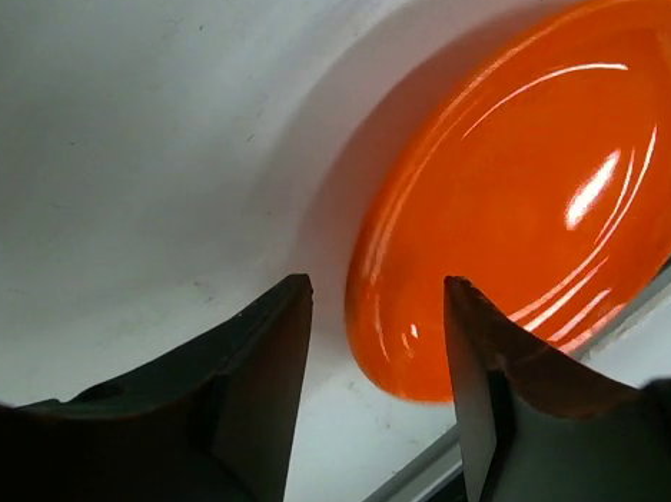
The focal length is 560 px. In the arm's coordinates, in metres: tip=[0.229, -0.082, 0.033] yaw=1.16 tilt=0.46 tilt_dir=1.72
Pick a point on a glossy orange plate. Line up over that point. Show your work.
Glossy orange plate: pixel (552, 183)
Where the gripper would land: (348, 242)
Offset right in the picture: about 0.068 m
Offset up in the picture: about 0.004 m
Picture right, in the arm's axes = (cos(yaw), sin(yaw)) = (cos(1.16), sin(1.16)) = (0.399, 0.917)
Picture up, in the arm's axes = (-sin(yaw), cos(yaw)) = (-0.917, 0.399)
Move = offset right * picture right + offset up * picture up = 0.068 * (0.399, 0.917) + 0.004 * (-0.917, 0.399) = (0.023, 0.064) m
Target = tip + move = (0.229, -0.082) + (0.023, 0.064) = (0.252, -0.018) m
Distance to move = sqrt(0.023^2 + 0.064^2) = 0.068 m
Lined up before moving (within 0.02 m)? 0.068 >= 0.02, so no
